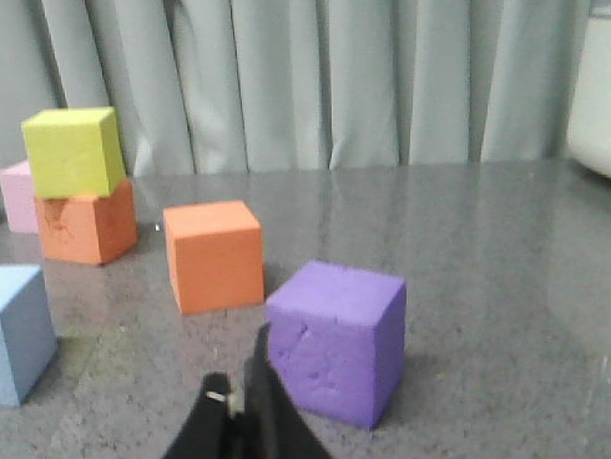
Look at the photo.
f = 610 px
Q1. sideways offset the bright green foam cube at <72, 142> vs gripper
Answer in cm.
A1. 13.1 centimeters to the left

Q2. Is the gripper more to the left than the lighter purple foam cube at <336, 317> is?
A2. yes

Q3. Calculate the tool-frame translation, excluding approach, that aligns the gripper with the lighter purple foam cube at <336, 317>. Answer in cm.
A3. 4.7 centimeters to the right, then 6.5 centimeters down

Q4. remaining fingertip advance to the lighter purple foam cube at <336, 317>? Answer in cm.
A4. roughly 17.1 centimeters

